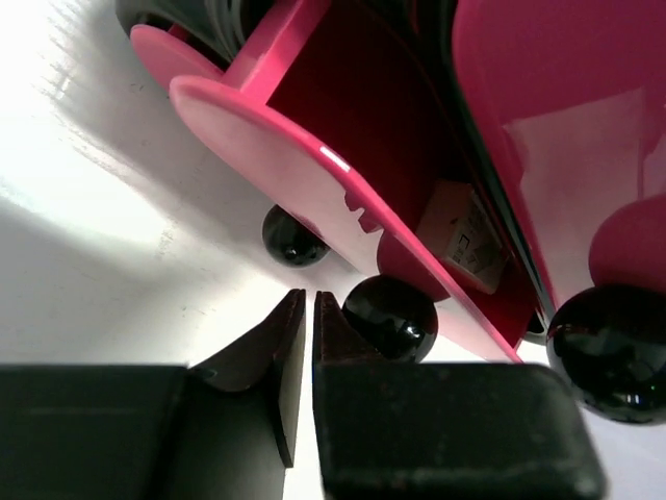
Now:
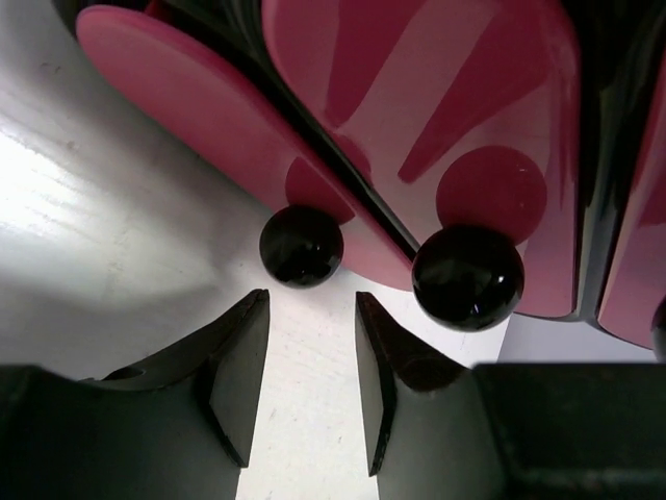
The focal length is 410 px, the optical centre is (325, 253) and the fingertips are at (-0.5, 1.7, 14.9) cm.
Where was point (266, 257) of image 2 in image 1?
[267, 238]
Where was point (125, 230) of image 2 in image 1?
[173, 218]
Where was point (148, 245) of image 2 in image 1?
[190, 230]
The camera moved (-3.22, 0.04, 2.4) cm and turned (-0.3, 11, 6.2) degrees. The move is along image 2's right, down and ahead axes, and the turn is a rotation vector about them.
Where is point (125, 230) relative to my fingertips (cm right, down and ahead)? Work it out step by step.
In image 1: (173, 218)
Lens distortion: small
Corrected for the turn = (173, 218) rotated by (0.3, -11, -6.2) degrees = (72, 235)
Shift in x = 72 − 125 = -53 px
Pixels from centre = 72 − 325 = -253 px
Depth = (focal length × move right − pixels from centre × move ahead) ÷ shift = (410 × (-3.22) − (-253) × 2.4) ÷ (-53) = (-1320.2 − (-607.2)) ÷ (-53) = -713 ÷ (-53) = 13.5 cm
Right of the camera = (x − centre x) × depth ÷ focal length = (125 − 325) × 13.5 ÷ 410 = -6.6 cm
Down from the camera = (y − centre y) × depth ÷ focal length = (230 − 253) × 13.5 ÷ 410 = -0.8 cm
From the fingertips = (right, down, depth) − fingertips = (-6.6, -0.8, 13.5) − (-0.5, 1.7, 14.9) = (-6.1, -2.5, -1.4) cm
Would closing now pinch that exact spot? no
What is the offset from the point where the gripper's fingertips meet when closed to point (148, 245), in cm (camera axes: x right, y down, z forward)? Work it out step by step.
In image 1: (190, 230)
Lens distortion: small
Corrected for the turn = (190, 230) rotated by (0.3, -11, -6.2) degrees = (94, 246)
Shift in x = 94 − 148 = -54 px
Pixels from centre = 94 − 325 = -231 px
Depth = (focal length × move right − pixels from centre × move ahead) ÷ shift = (410 × (-3.22) − (-231) × 2.4) ÷ (-54) = (-1320.2 − (-554.4)) ÷ (-54) = -765.8 ÷ (-54) = 14.2 cm
Right of the camera = (x − centre x) × depth ÷ focal length = (148 − 325) × 14.2 ÷ 410 = -6.1 cm
Down from the camera = (y − centre y) × depth ÷ focal length = (245 − 253) × 14.2 ÷ 410 = -0.3 cm
From the fingertips = (right, down, depth) − fingertips = (-6.1, -0.3, 14.2) − (-0.5, 1.7, 14.9) = (-5.6, -2.0, -0.7) cm
Would closing now pinch that exact spot? no
